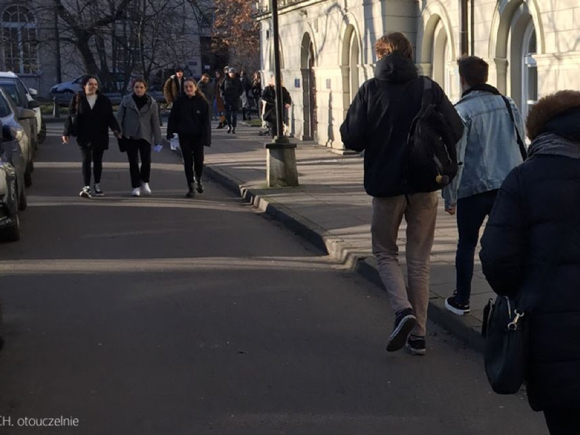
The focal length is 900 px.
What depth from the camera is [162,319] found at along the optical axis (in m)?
6.80

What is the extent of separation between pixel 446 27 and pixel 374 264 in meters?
8.87

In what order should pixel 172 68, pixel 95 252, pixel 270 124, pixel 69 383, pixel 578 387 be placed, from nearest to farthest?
pixel 578 387 < pixel 69 383 < pixel 95 252 < pixel 270 124 < pixel 172 68

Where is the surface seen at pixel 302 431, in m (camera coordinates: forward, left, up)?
(4.65, -0.06, -1.10)

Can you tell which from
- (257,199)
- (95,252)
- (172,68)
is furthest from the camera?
(172,68)

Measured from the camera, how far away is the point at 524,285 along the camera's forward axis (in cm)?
338

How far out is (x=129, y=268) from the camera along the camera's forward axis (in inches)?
341

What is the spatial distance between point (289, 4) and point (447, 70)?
823 cm

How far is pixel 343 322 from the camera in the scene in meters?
6.78

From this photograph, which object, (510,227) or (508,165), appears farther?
(508,165)

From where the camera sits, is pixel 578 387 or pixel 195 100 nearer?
pixel 578 387

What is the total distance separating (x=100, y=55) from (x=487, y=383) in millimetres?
40876

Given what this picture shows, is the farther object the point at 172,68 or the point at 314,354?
the point at 172,68

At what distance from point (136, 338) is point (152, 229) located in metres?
4.75

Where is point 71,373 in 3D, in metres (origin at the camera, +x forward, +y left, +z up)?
(5.58, 1.35, -0.97)

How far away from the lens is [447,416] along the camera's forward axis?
4887 millimetres

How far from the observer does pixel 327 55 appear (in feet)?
70.6

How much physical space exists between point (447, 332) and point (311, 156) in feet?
43.2

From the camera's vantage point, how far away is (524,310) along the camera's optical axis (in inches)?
131

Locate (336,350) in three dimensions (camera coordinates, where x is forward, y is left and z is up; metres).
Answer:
(6.06, -0.31, -0.89)

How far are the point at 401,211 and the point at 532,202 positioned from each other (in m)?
2.52

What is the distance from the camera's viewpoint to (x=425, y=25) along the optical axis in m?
17.1

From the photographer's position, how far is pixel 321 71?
72.5 feet
